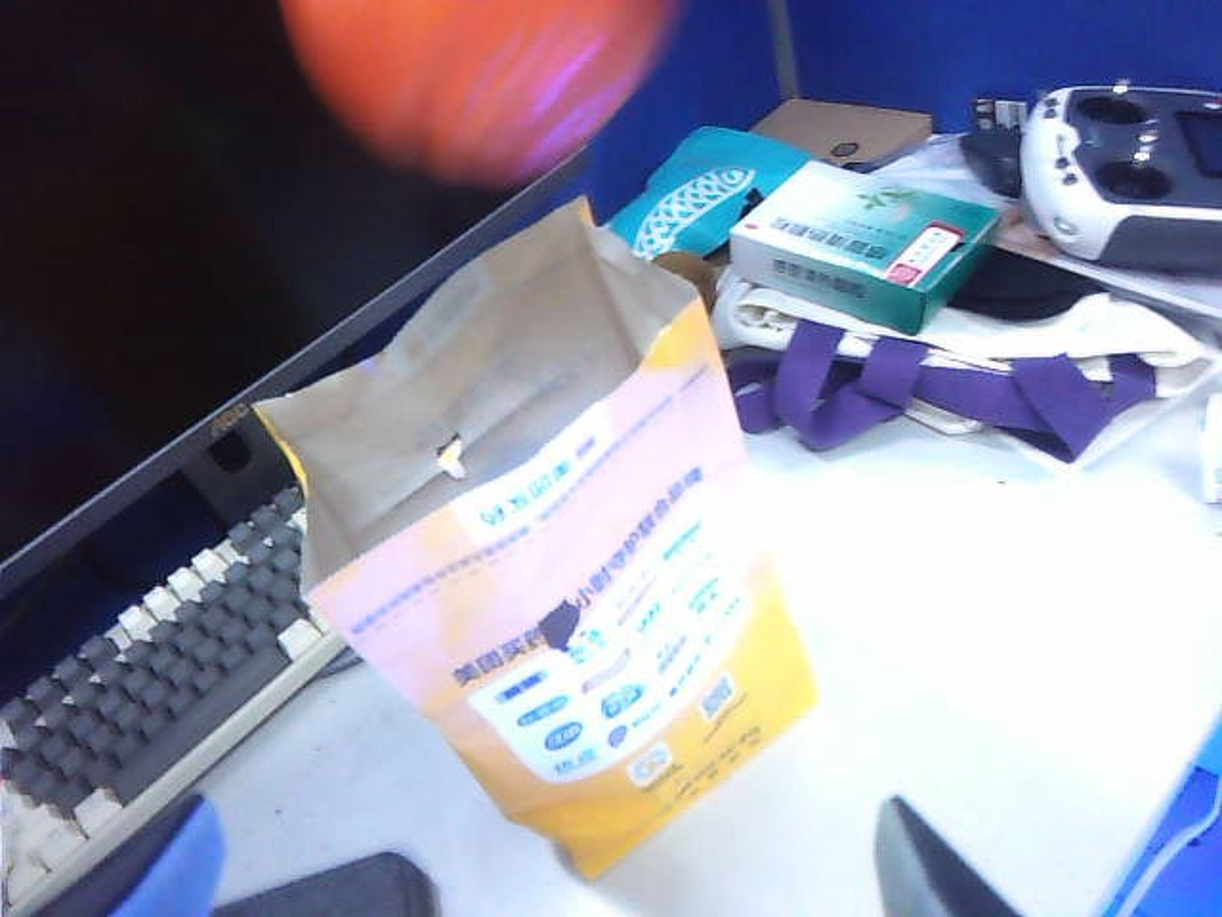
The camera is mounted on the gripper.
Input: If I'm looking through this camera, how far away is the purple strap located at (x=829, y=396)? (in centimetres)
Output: 58.4 centimetres.
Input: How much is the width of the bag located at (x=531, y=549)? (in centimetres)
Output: 14.7 centimetres.
